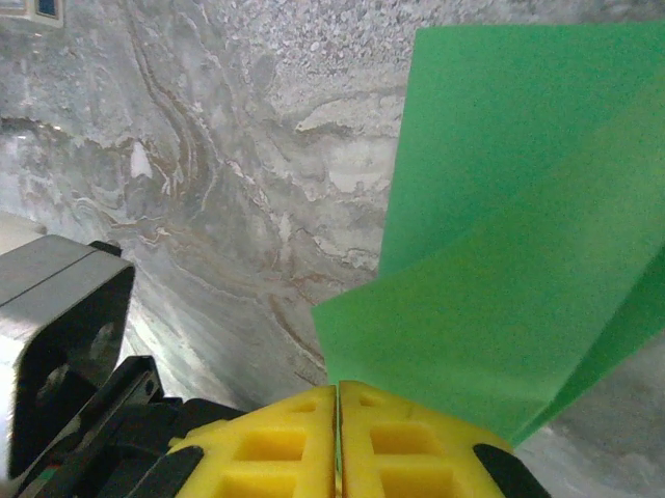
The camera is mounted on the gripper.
distance to the point at (135, 246) minus distance to the sheet located at (520, 259): 13 cm
the point at (158, 361) distance from lens: 22 cm
depth excess of the point at (81, 16) over the point at (213, 31): 7 cm
viewer distance to the point at (41, 236): 11 cm
estimated 3D distance, the sheet located at (520, 259) to the point at (135, 246): 19 cm
the point at (63, 71) range from camera: 24 cm
depth reading for the point at (157, 113): 18 cm
